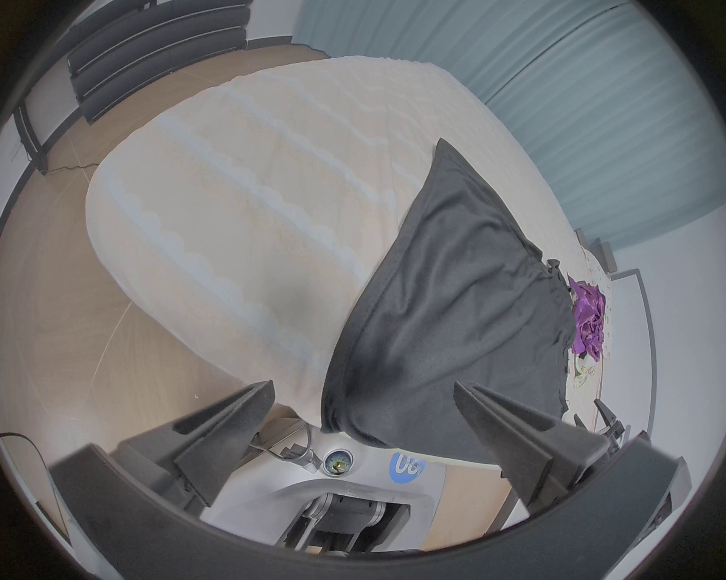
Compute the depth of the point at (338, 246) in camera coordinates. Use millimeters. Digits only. 155
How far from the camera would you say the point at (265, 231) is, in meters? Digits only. 0.132
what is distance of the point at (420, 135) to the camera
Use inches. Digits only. 10.2
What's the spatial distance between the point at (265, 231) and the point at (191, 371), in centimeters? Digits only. 52.7
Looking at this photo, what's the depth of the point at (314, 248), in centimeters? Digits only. 14.5
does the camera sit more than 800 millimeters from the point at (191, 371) No.
